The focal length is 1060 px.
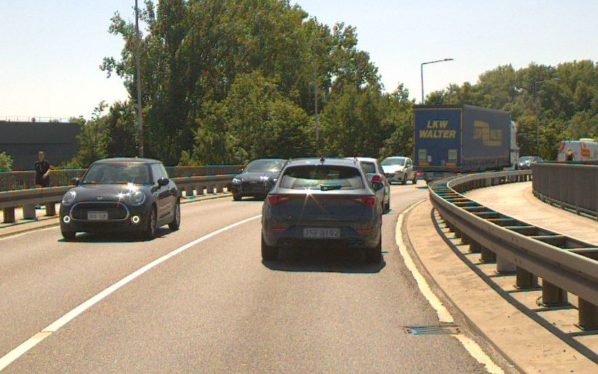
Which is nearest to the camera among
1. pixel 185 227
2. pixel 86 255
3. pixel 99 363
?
pixel 99 363

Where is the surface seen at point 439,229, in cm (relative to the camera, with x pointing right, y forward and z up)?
(257, 1966, -74)

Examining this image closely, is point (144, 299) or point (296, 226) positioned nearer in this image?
point (144, 299)

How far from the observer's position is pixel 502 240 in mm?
11347

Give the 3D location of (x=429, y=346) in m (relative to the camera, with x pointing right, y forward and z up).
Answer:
(1.04, 8.58, -1.21)

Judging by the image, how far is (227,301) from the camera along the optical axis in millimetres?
11116

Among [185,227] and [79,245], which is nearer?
[79,245]

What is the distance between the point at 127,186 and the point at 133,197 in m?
0.46

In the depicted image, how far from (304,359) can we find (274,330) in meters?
1.20

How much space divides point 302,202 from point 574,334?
629 cm

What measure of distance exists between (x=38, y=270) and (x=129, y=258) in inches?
69.9

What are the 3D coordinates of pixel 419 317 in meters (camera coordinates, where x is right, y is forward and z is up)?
(1.14, 10.19, -1.18)

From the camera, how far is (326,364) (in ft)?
25.9

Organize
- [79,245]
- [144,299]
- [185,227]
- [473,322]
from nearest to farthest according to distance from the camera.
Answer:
[473,322], [144,299], [79,245], [185,227]

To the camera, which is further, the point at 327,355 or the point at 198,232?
the point at 198,232

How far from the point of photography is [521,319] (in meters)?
9.38

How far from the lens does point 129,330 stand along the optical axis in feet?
30.7

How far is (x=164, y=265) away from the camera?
14615 millimetres

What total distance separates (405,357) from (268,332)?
1499mm

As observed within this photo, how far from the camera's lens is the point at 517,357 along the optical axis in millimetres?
7882

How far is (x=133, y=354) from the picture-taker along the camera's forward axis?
8.18 m

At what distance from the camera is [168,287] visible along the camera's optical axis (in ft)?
40.2

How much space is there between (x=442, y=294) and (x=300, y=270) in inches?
121
